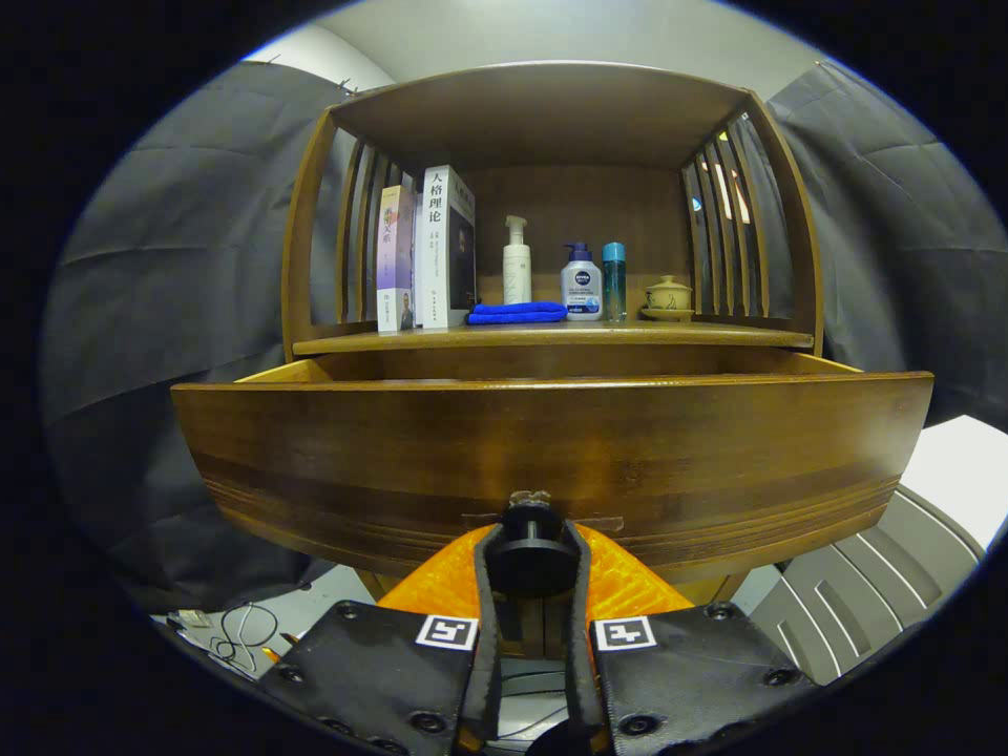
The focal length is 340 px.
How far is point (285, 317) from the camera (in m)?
0.279
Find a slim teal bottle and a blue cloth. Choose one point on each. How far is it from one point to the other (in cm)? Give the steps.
Slim teal bottle: at (611, 255), depth ≈ 48.3 cm
Blue cloth: at (537, 311), depth ≈ 45.8 cm
Offset across the image ≈ 16.1 cm
Depth offset = 48.3 − 45.8 = 2.5 cm
Total distance = √(offset across the image² + depth offset²) = √(16.1² + 2.5²) = 16.3 cm
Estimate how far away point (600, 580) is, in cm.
9.3
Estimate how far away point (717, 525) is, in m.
0.150
